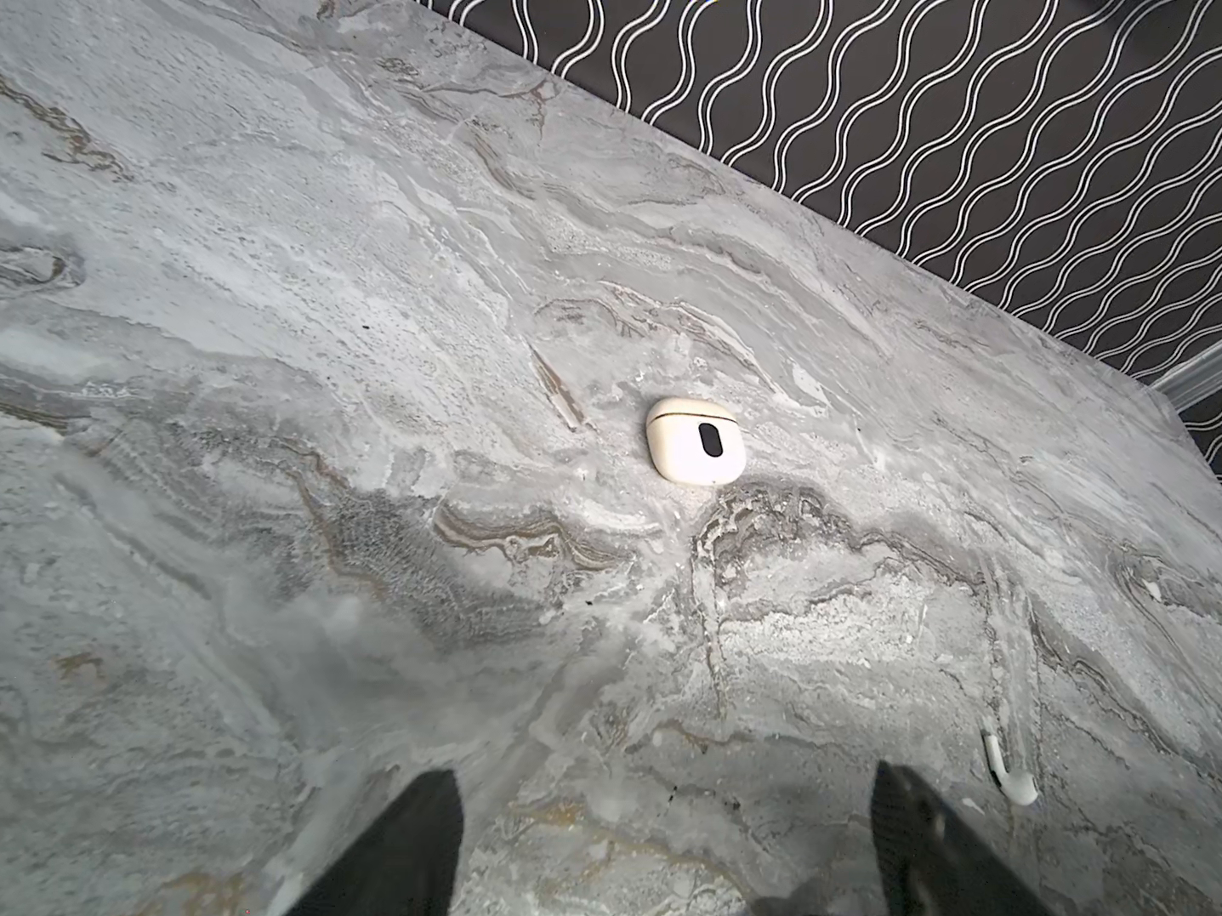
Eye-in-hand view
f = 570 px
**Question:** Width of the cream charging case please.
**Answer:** It measures about 2.0 inches.

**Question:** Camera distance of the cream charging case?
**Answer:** Roughly 11.4 inches from the viewpoint.

